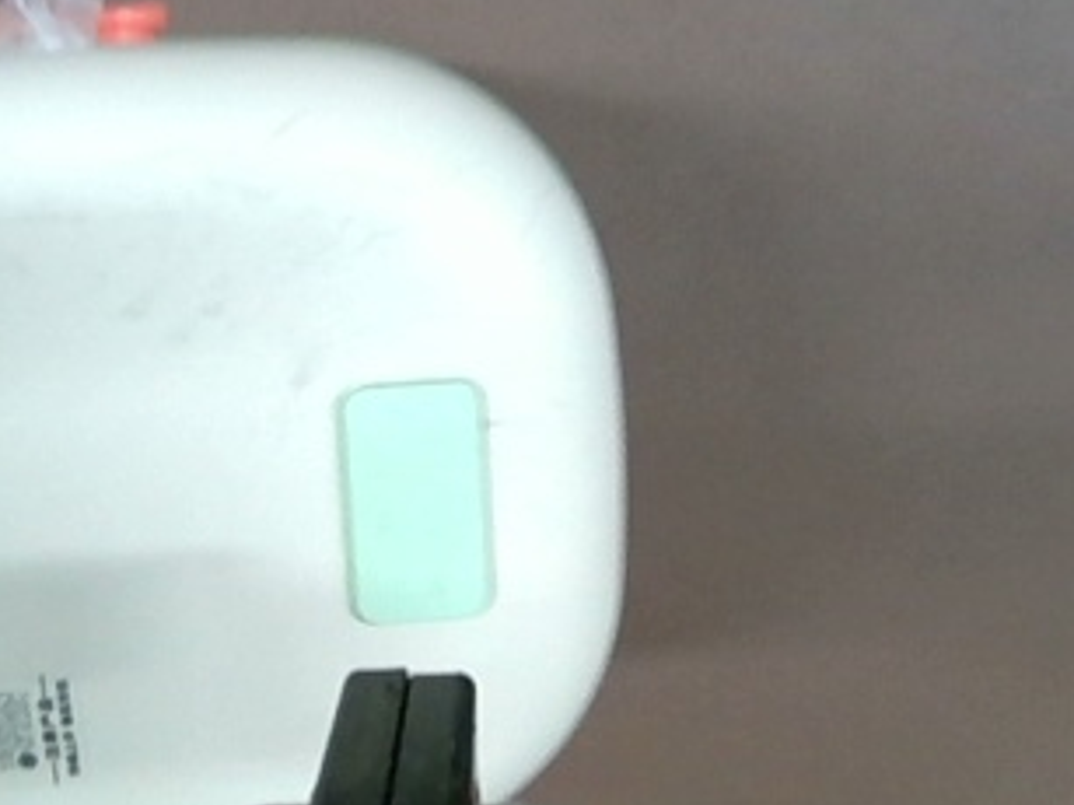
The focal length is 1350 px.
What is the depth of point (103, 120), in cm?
21.7
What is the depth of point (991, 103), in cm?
40.0
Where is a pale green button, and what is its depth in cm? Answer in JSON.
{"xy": [418, 502], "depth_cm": 22.4}
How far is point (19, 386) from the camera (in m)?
0.219
